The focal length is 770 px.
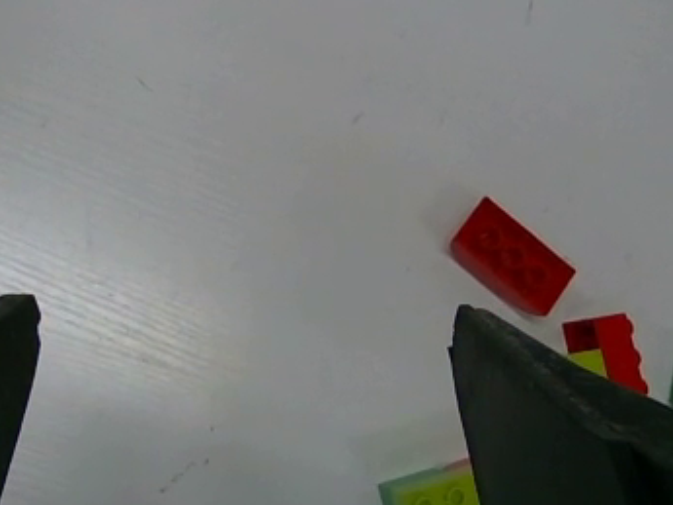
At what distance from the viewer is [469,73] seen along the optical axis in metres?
0.443

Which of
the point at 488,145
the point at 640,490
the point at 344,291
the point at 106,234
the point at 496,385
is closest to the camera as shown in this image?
the point at 640,490

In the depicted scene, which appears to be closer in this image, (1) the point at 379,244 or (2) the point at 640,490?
(2) the point at 640,490

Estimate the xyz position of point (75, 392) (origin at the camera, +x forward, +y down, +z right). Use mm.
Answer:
(361, 68, -126)

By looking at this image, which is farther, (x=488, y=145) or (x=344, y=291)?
(x=488, y=145)

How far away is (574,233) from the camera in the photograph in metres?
0.442

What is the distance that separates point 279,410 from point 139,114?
16.8 cm

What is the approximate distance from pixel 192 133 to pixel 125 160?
0.123ft

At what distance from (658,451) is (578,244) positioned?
376mm

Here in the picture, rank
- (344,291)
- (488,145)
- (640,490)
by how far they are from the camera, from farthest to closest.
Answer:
(488,145)
(344,291)
(640,490)

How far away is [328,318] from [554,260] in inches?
4.83

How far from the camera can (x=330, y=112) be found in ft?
1.371

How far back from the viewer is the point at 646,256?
45.1 cm

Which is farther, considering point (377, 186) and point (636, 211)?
point (636, 211)

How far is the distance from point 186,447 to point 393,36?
0.821 feet

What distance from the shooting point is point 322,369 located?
0.393 m

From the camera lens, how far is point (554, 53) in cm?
46.0

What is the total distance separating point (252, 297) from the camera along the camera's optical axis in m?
0.390

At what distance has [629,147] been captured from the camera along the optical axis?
46.1 cm

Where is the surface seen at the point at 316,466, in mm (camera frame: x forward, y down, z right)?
(384, 107, -10)

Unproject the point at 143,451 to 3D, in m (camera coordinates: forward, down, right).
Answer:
(0.365, 0.096, -0.093)

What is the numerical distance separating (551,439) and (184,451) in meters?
0.297

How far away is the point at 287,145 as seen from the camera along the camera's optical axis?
0.409m
